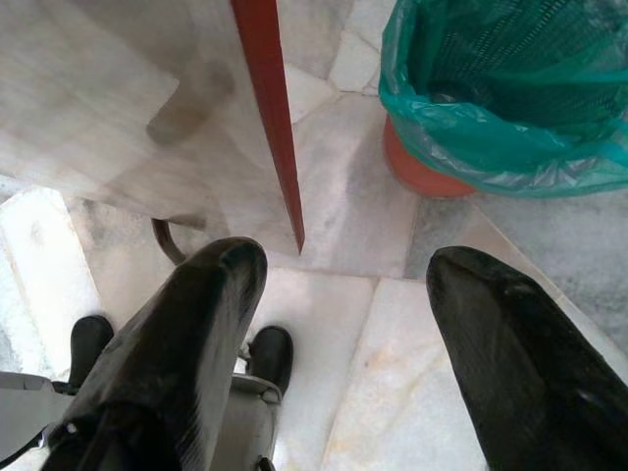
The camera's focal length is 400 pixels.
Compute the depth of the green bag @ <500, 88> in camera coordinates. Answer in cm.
56
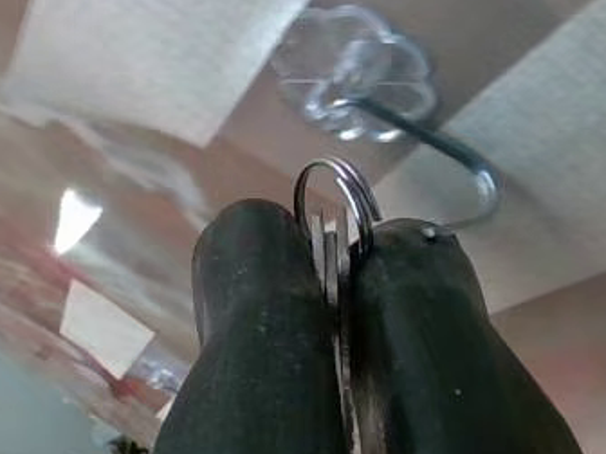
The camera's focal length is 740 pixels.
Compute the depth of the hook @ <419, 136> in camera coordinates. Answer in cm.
10
